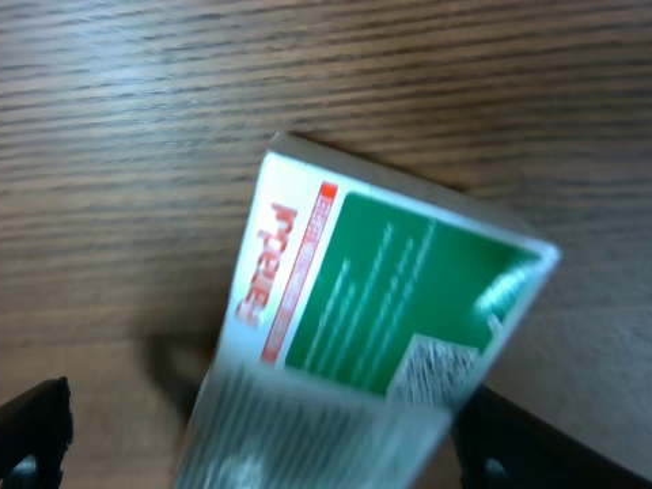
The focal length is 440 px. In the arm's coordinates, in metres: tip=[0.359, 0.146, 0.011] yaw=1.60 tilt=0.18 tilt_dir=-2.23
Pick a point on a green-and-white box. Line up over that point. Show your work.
Green-and-white box: at (391, 270)
Going straight down, the gripper lands at: (261, 401)
Error right in the picture ≈ 0.023 m
Error up in the picture ≈ 0.034 m
Picture right, in the arm's axes = (cos(yaw), sin(yaw)) = (cos(1.60), sin(1.60)) = (-0.029, 1.000)
Picture up, in the arm's axes = (-sin(yaw), cos(yaw)) = (-1.000, -0.029)
Move = error right * picture right + error up * picture up = 0.023 * (-0.029, 1.000) + 0.034 * (-1.000, -0.029) = (-0.035, 0.022) m
New position = tip + move = (0.359, 0.146) + (-0.035, 0.022) = (0.324, 0.168) m
Distance to move = sqrt((-0.035)^2 + 0.022^2) = 0.041 m
Lined up already (within 0.02 m)? 0.041 >= 0.02, so no
